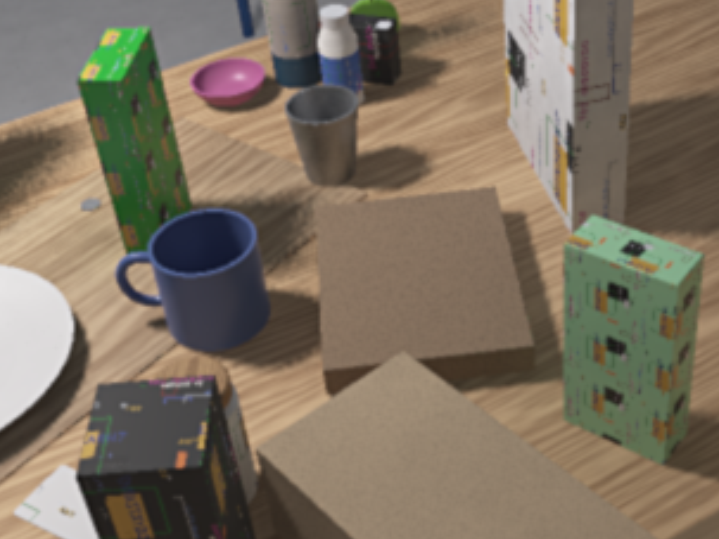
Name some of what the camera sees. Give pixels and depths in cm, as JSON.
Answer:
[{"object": "box", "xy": [134, 134], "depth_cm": 104.6}, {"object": "mug", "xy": [212, 297], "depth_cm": 99.7}]

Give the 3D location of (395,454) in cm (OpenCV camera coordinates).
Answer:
(2.4, 12.4, 80.3)

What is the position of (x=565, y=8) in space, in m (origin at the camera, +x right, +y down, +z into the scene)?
(0.172, -0.216, 0.982)

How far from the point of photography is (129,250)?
1.133 meters

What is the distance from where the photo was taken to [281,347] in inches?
40.60

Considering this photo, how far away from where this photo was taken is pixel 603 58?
3.267ft

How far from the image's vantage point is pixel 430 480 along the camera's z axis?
782mm

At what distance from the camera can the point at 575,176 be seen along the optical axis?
1.067 metres

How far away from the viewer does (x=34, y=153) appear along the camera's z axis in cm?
131.5

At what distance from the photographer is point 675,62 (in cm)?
132.9

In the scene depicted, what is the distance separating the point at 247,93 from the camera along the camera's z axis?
4.350 feet
